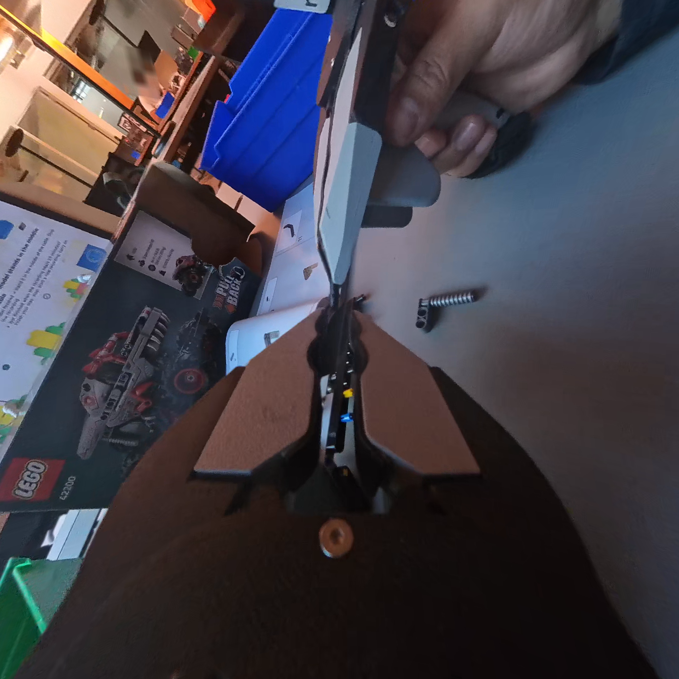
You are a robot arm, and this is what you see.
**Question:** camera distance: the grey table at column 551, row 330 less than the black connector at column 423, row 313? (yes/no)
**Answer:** yes

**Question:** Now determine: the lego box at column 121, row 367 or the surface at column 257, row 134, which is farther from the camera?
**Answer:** the surface at column 257, row 134

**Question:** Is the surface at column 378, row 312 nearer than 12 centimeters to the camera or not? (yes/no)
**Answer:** no

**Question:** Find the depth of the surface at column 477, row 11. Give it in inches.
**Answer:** 4.8 inches

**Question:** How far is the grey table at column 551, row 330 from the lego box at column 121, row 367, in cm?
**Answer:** 31.9 centimeters

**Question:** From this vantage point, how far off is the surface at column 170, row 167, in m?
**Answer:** 0.335 meters

